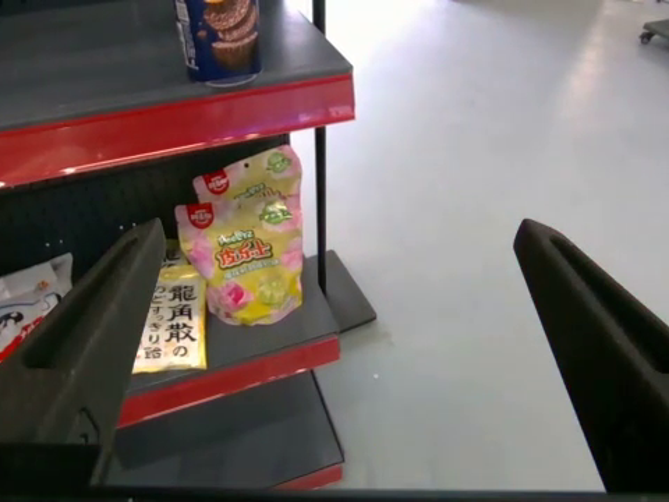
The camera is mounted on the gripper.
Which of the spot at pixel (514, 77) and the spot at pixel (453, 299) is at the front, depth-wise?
The spot at pixel (453, 299).

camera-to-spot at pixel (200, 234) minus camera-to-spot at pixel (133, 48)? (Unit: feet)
0.6 ft.

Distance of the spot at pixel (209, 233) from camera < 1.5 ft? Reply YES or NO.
NO.

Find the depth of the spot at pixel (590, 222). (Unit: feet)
5.6 ft.

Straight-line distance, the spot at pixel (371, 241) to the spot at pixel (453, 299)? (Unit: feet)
1.1 ft.

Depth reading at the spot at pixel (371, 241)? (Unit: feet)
5.1 ft.

